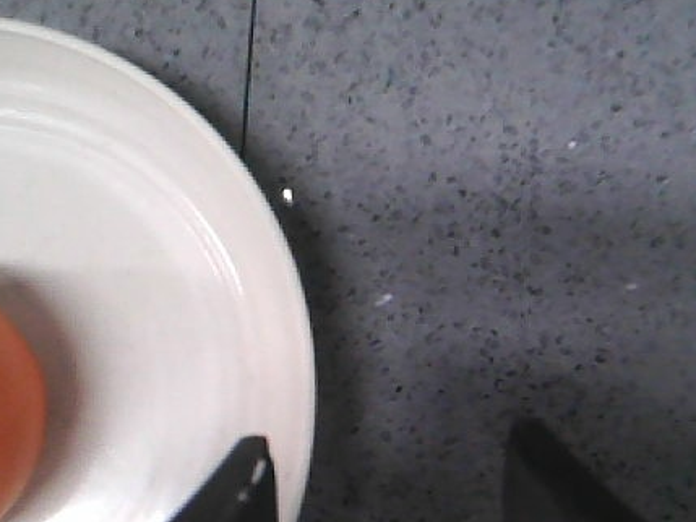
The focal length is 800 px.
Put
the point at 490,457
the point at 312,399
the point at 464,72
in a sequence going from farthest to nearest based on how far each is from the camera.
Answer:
the point at 464,72
the point at 490,457
the point at 312,399

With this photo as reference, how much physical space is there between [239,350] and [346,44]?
3.79 inches

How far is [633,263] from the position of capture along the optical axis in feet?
0.728

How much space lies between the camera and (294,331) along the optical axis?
19.8cm

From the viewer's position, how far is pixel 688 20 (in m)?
0.237

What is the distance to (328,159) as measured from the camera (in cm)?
23.3

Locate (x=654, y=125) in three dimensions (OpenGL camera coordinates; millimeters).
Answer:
(89, 39, -230)

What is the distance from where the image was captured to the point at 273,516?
10.5 centimetres

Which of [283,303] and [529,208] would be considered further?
[529,208]

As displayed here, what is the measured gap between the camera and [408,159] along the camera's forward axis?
23.1cm

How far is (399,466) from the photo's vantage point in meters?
0.213

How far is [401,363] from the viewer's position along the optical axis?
8.63 inches

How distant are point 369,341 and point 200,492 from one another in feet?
0.419

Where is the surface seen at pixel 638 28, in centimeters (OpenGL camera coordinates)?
(8.7, 7.0, -23.8)

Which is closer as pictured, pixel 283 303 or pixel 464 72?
pixel 283 303

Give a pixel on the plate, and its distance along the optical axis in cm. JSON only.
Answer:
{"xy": [114, 224], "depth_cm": 22.8}

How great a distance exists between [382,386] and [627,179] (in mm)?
92

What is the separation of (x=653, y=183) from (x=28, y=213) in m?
0.177
